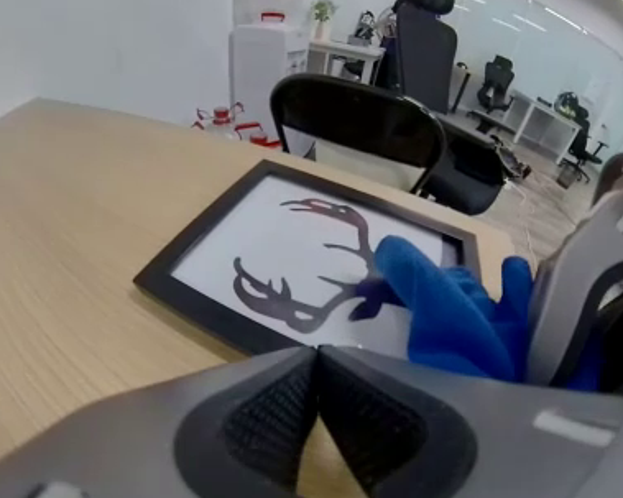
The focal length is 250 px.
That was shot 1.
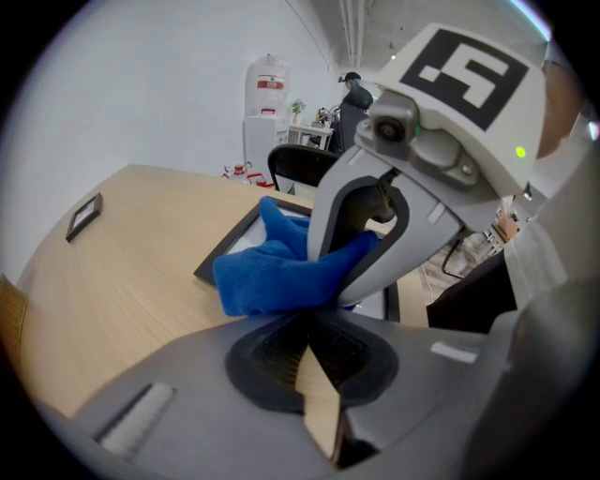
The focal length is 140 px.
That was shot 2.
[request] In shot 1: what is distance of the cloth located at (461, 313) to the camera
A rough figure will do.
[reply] Close to 10 cm.
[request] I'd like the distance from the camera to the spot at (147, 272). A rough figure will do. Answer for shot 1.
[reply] Maybe 13 cm.
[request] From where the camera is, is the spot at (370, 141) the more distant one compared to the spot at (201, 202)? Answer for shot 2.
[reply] no
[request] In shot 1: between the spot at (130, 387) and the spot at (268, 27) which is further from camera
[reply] The spot at (268, 27), it's more distant.
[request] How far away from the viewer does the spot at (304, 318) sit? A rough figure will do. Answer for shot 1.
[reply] Looks like 13 cm.
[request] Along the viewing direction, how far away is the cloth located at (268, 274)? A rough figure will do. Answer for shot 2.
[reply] 10 cm or so.
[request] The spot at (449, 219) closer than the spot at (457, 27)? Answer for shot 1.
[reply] yes
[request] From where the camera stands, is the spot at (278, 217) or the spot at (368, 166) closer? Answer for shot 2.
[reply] The spot at (368, 166) is nearer the lens.
